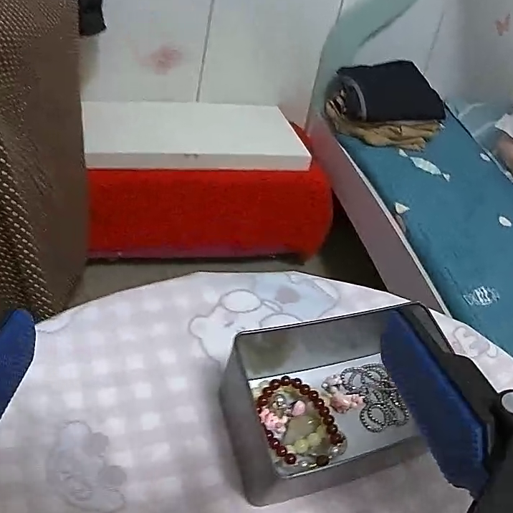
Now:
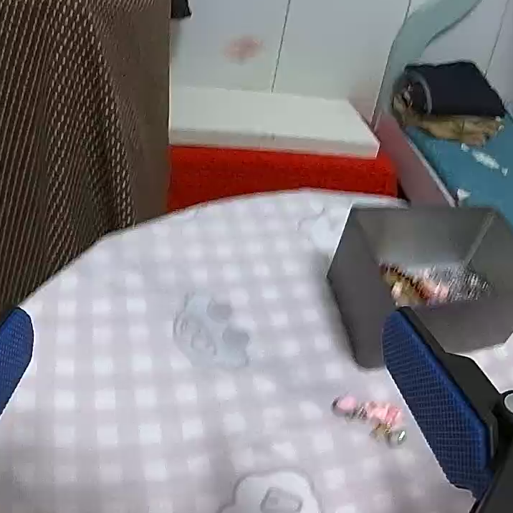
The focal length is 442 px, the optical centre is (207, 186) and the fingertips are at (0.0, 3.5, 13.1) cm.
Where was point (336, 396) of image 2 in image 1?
out of view
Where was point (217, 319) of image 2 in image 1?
[92, 455]
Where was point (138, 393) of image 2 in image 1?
out of view
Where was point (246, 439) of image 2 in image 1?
out of view
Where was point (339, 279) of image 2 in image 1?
[230, 398]
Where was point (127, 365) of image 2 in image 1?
[2, 507]
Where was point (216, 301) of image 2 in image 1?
[92, 431]
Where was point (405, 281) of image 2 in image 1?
[306, 396]
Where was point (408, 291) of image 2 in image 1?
[310, 410]
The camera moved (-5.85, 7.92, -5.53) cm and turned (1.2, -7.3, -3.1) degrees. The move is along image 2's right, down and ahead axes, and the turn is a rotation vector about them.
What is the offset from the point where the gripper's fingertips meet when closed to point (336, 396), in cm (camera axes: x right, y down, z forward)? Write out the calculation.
Match in image 1: out of view, so can't triangulate
Depth ≈ 24.7 cm
Right of the camera ≈ 8.1 cm
Down from the camera ≈ 13.3 cm
From the fingertips = (right, down, depth) − fingertips = (8.1, 13.3, 24.7) − (0.0, 3.5, 13.1) = (8.1, 9.8, 11.6) cm
Would the fingertips close on that exact spot? no
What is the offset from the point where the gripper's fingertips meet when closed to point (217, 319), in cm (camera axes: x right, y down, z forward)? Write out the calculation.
Match in image 1: (92, 455)
Lens distortion: too large to triangulate
Depth ≈ 29.3 cm
Right of the camera ≈ 0.7 cm
Down from the camera ≈ 9.2 cm
From the fingertips = (right, down, depth) − fingertips = (0.7, 9.2, 29.3) − (0.0, 3.5, 13.1) = (0.7, 5.7, 16.2) cm
Would the fingertips close on that exact spot? no
